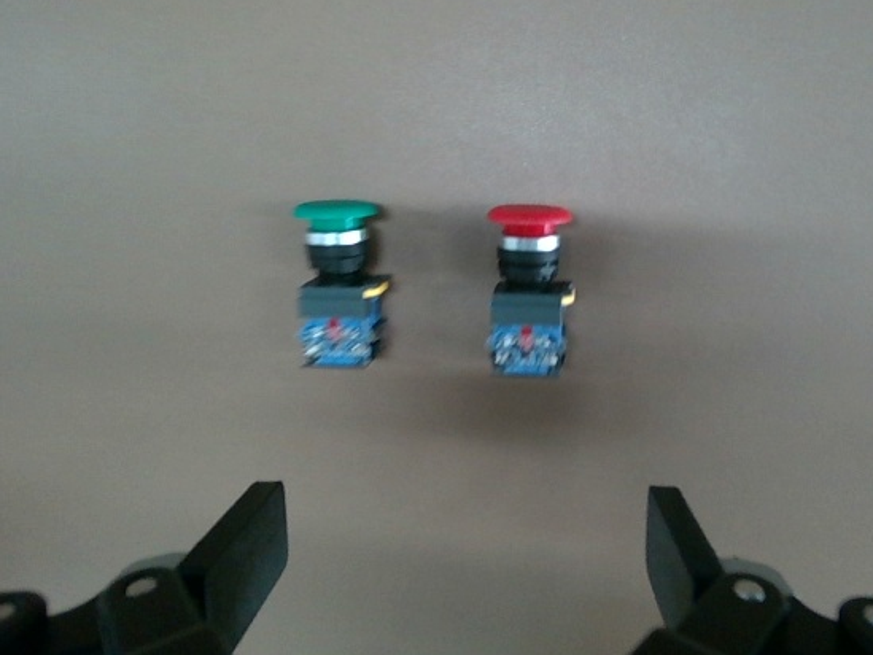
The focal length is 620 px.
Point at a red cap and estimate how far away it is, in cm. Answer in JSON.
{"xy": [525, 220], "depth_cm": 27.2}
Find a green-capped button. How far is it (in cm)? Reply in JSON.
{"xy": [341, 215], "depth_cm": 28.0}
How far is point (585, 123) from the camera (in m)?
0.294
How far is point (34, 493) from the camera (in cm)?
35.4
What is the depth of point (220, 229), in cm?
31.8
